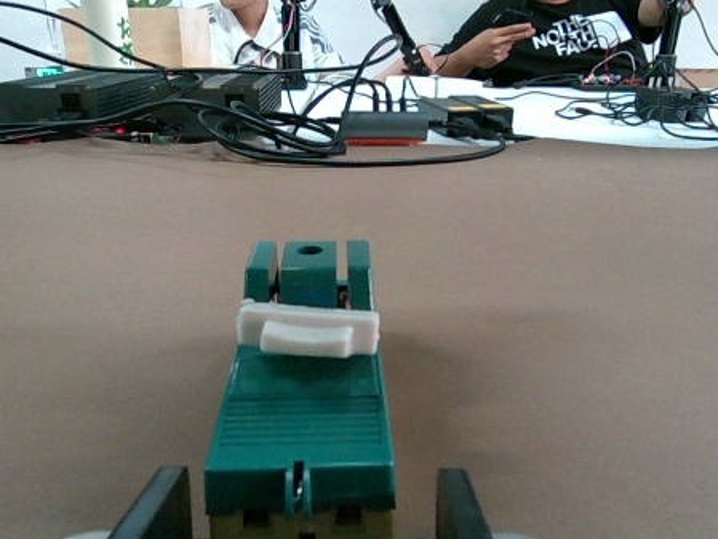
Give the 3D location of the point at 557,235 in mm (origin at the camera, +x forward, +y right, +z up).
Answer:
(382, 122, 21)

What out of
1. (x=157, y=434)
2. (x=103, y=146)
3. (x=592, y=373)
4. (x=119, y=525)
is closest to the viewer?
(x=119, y=525)

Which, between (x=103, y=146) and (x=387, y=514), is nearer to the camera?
(x=387, y=514)

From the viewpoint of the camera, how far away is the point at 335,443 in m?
0.15

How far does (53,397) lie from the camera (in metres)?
0.22

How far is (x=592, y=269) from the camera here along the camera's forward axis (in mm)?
330

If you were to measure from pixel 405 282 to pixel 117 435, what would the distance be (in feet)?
0.53

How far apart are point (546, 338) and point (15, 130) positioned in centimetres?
61.3

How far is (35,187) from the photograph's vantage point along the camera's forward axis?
489 mm

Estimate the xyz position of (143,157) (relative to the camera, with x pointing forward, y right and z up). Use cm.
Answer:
(59.4, -20.6, 10.7)

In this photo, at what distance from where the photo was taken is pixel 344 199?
1.514 feet

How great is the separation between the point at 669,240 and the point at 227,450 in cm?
32.4

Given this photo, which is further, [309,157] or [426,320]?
[309,157]

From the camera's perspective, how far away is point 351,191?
0.48 meters

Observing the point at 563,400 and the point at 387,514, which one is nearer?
the point at 387,514

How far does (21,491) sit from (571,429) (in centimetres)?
16.7

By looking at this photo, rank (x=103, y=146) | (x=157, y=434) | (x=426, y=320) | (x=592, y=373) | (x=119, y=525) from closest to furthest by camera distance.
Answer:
(x=119, y=525) → (x=157, y=434) → (x=592, y=373) → (x=426, y=320) → (x=103, y=146)

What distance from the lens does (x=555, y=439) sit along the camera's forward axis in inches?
7.68

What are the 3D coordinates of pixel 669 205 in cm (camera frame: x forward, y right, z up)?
(44.6, 22.5, 4.6)

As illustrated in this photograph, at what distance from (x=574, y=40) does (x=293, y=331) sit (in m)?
1.56

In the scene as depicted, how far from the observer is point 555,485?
17.4 cm

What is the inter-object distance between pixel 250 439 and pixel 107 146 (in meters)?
0.58

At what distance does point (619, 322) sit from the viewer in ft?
0.89
